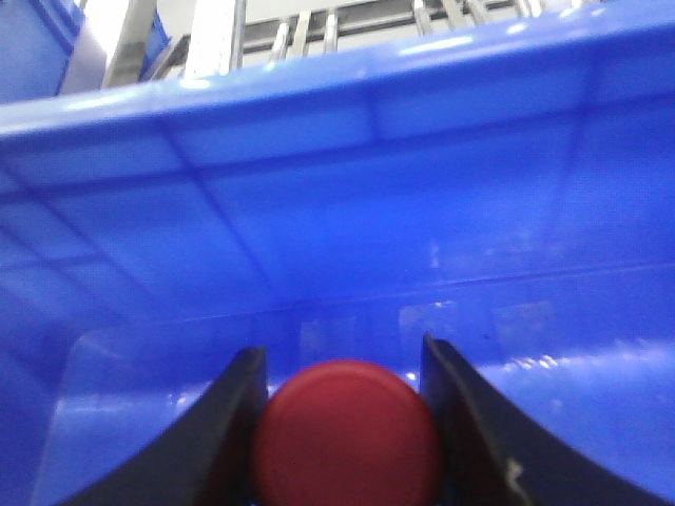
Distance of the surface at [130, 299] from the lens, in cm?

26.0

Which has more distance from the camera: the surface at [142, 394] or the surface at [436, 456]?

surface at [142, 394]

Depth of the surface at [636, 442] from the viewer, in cm?

22.7

which one closer to camera, the surface at [113, 490] or the surface at [658, 252]?

surface at [113, 490]

